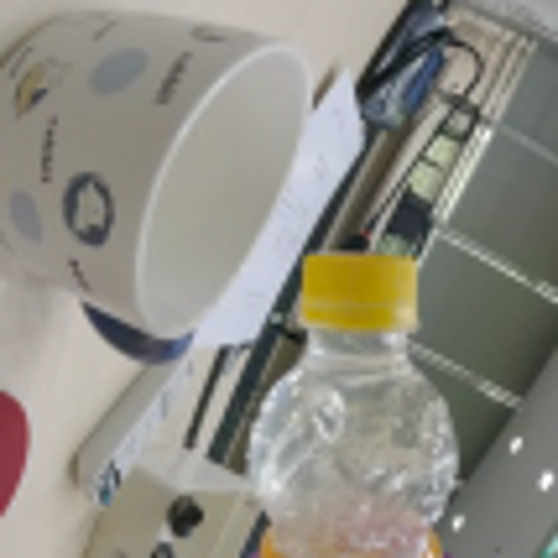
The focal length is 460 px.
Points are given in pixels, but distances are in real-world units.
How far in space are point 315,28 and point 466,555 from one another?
5.19 metres

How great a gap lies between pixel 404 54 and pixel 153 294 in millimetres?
503

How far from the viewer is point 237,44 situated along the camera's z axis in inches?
3.82

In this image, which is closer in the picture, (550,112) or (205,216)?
(205,216)

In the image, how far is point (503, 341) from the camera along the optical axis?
16.049ft

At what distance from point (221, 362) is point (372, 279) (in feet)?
1.49

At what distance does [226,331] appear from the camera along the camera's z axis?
47.2 cm

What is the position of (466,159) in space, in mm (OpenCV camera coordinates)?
(2048, -1455, 4782)

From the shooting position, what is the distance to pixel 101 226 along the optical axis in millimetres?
94

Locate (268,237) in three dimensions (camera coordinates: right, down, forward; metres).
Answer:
(-0.011, -0.043, 0.460)

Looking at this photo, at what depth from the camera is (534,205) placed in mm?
4604

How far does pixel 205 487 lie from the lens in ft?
1.23

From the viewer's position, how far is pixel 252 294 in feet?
1.66

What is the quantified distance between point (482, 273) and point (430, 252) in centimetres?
65.3

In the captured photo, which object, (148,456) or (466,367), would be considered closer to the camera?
(148,456)

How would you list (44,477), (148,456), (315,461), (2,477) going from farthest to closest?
(148,456) > (44,477) > (2,477) > (315,461)

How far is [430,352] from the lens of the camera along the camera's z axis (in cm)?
515.8

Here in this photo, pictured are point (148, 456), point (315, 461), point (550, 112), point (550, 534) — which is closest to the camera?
point (315, 461)

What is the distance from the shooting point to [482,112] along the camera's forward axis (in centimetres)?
464.4

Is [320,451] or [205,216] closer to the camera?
[320,451]

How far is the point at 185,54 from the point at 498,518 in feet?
16.39

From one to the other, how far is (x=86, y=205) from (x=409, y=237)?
172.32 inches

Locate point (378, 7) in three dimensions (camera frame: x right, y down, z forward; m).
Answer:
(0.087, -0.293, 0.409)
